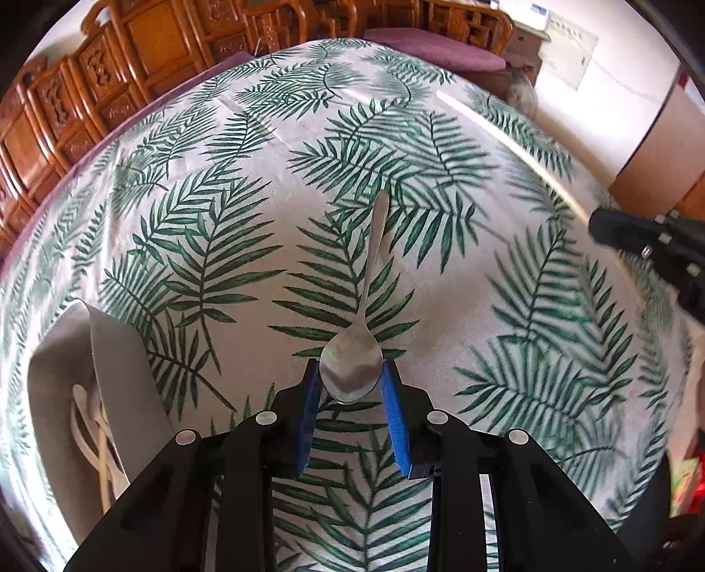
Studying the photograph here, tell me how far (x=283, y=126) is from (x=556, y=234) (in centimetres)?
26.8

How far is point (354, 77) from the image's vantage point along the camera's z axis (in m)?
0.270

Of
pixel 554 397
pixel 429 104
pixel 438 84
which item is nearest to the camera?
pixel 554 397

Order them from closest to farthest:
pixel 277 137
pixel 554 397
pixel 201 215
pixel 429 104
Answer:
pixel 554 397, pixel 201 215, pixel 277 137, pixel 429 104

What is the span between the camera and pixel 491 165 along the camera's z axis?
0.197 metres

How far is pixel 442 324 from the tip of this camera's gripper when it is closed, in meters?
0.058

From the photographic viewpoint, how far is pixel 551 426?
0.392 feet

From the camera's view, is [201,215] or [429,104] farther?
[429,104]

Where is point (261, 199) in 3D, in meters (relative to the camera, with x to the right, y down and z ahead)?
(-0.068, -0.075, 0.185)

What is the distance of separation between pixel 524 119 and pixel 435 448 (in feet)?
1.261

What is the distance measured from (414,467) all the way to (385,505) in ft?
0.259

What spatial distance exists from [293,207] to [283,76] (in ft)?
0.935

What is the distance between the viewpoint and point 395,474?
11.8 centimetres

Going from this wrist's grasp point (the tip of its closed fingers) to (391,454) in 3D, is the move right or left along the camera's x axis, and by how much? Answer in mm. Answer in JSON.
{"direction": "right", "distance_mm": 21}

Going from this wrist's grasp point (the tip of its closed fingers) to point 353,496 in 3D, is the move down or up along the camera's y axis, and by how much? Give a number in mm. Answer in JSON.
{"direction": "down", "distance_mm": 67}

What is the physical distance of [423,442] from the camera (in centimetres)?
7.0

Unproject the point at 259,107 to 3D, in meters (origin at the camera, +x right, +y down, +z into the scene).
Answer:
(-0.109, -0.227, 0.247)

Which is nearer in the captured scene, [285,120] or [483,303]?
[483,303]

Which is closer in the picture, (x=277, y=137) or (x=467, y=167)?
(x=467, y=167)

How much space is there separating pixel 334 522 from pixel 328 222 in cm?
18.2

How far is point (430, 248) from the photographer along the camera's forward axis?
6.50 inches

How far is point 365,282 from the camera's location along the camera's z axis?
6.10 inches

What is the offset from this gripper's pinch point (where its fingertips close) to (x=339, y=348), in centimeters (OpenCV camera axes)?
(-0.6, -1.1, 0.1)

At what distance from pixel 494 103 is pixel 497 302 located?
297 mm

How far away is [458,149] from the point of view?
0.670ft

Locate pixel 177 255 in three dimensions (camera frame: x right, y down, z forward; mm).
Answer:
(-131, -33, 171)

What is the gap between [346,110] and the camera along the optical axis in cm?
23.2
